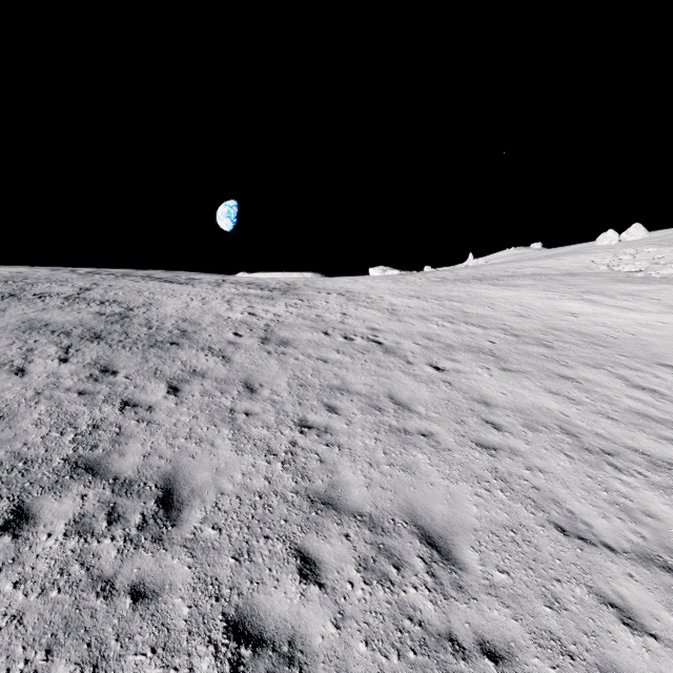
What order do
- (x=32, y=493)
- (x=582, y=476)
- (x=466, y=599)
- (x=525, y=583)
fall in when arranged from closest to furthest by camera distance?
(x=466, y=599) < (x=525, y=583) < (x=32, y=493) < (x=582, y=476)

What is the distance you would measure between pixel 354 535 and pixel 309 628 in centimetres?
141

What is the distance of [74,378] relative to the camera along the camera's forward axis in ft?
29.2

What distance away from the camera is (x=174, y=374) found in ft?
31.8

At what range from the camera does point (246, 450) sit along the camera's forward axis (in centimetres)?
671

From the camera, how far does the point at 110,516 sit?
4961 millimetres

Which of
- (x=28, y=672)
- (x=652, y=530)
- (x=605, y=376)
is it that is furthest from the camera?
(x=605, y=376)

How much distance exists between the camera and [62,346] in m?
11.0

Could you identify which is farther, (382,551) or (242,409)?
(242,409)

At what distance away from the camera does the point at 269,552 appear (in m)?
4.69

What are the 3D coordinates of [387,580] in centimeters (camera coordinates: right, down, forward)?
(68, 326, 449)

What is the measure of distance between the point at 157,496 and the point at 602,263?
36.4 m

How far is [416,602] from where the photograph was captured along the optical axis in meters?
4.27

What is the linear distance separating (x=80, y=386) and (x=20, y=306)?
11335 millimetres

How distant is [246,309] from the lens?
1855cm

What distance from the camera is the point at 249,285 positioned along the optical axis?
2998cm

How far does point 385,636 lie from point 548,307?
67.1 ft

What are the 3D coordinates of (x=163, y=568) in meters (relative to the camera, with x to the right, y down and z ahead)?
(-2.22, 2.97, 4.32)

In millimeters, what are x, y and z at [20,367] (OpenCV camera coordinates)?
(-8686, 853, 9250)

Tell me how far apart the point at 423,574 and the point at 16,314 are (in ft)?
59.2

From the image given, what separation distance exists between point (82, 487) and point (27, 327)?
35.2 ft

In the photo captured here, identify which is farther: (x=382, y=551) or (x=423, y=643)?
(x=382, y=551)
